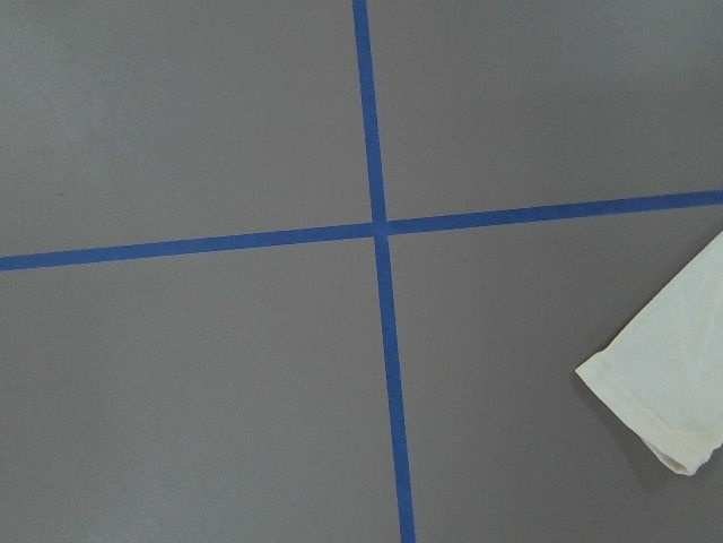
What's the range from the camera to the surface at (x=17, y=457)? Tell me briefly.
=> From the lens, the surface at (x=17, y=457) is about 14.6 inches away.
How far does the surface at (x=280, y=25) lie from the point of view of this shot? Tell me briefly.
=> In camera coordinates, the surface at (x=280, y=25) has a depth of 14.8 inches.
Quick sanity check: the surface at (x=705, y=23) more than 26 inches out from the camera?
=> No.
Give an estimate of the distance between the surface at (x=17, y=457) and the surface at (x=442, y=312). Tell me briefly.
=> The surface at (x=442, y=312) lies at a distance from the surface at (x=17, y=457) of about 12.5 inches.
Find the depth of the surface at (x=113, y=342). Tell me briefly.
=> The surface at (x=113, y=342) lies at roughly 14.6 inches from the camera.
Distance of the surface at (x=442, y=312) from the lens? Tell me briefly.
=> From the lens, the surface at (x=442, y=312) is about 14.3 inches away.
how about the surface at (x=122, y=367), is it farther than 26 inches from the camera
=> No.
